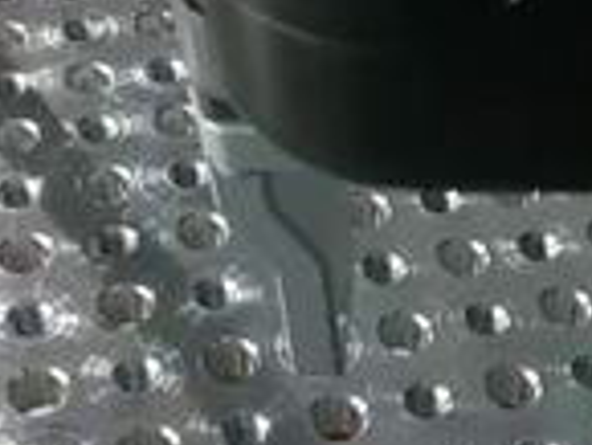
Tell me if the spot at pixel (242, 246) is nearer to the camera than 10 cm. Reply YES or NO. NO
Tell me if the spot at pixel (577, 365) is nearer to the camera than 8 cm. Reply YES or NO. NO
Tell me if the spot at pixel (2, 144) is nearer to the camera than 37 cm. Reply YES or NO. YES
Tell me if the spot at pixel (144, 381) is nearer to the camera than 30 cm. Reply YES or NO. YES
